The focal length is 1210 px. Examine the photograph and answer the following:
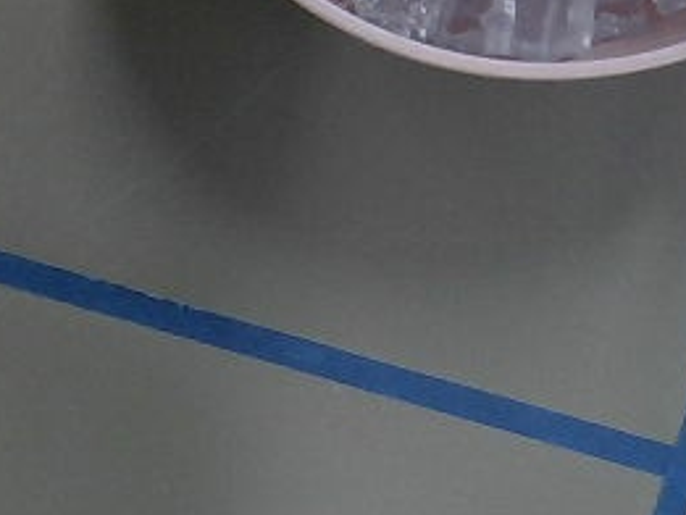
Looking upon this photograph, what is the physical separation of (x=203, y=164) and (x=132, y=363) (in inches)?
2.54

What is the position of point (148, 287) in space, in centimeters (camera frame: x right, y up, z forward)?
(-5.9, -0.9, 37.0)

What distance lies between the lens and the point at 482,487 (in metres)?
0.37

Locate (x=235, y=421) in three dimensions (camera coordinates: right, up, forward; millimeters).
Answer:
(-33, -50, 369)

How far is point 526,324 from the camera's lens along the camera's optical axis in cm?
37.1

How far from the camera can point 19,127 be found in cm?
37.0

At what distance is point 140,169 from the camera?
371 millimetres

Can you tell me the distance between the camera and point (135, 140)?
37.1cm

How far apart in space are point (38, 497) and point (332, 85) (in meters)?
0.15

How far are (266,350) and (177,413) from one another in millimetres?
34

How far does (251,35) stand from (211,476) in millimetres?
134

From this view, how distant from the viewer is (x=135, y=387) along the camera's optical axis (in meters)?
0.37

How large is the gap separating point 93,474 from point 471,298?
128 mm

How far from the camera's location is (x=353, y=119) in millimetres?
372

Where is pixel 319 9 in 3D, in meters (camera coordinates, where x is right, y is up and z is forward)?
(-0.005, 0.055, 0.279)

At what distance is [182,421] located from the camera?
14.52 inches

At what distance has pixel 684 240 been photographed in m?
0.37

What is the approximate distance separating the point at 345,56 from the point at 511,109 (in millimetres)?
52
